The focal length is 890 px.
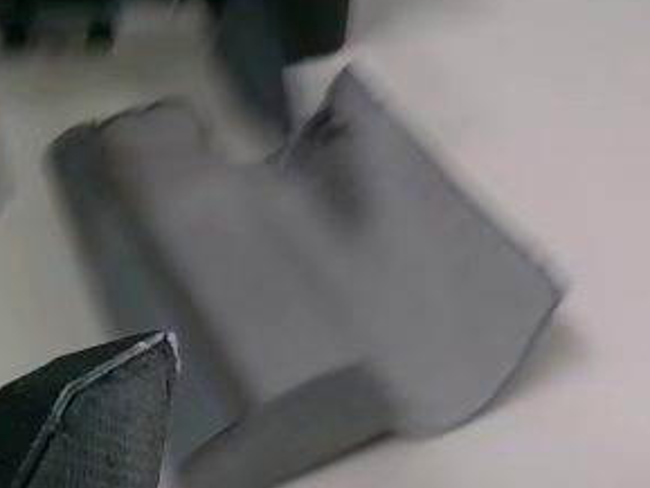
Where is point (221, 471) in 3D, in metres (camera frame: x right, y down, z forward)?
(-0.026, 0.057, 0.220)

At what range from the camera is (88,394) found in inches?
3.12

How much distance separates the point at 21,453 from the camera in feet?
0.23

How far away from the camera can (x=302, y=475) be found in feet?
0.75

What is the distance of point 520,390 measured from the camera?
25.2 centimetres

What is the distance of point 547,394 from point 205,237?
12.0 centimetres

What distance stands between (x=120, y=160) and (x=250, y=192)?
0.04 m

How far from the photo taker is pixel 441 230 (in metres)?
0.30

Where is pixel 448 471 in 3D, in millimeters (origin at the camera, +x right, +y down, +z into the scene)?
(33, 60, 230)

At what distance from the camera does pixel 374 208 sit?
0.31 metres

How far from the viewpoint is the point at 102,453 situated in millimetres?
79

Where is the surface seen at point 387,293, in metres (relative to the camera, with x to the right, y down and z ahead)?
(0.021, 0.016, 0.283)

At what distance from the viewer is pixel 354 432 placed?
0.771 feet

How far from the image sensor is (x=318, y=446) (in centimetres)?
23.0
